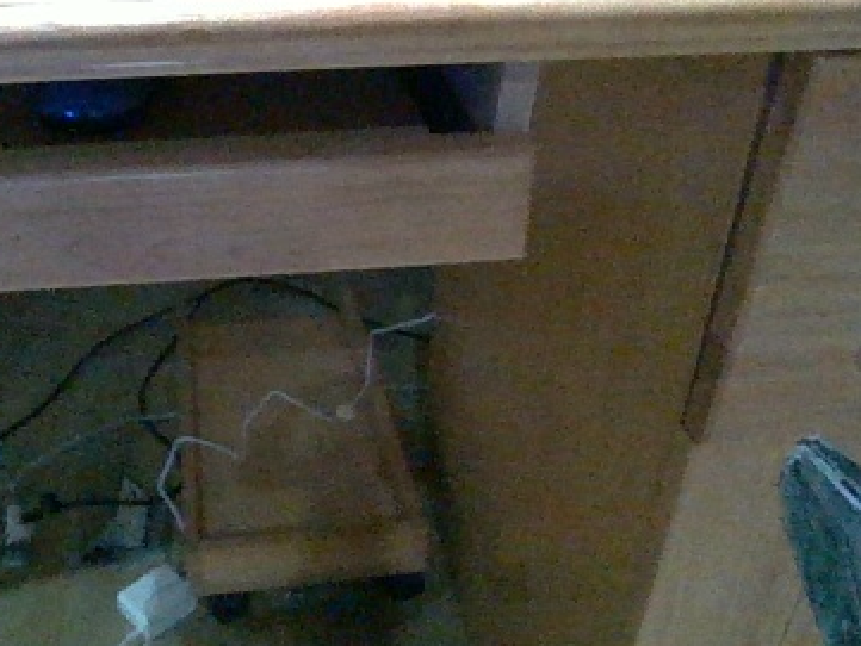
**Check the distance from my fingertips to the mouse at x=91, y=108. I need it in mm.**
276 mm.

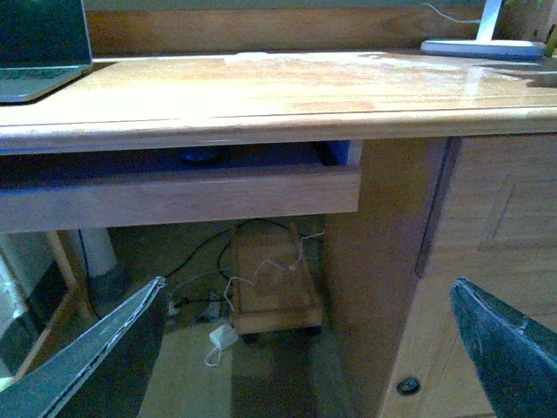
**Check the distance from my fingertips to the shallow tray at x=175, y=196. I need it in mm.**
274 mm.

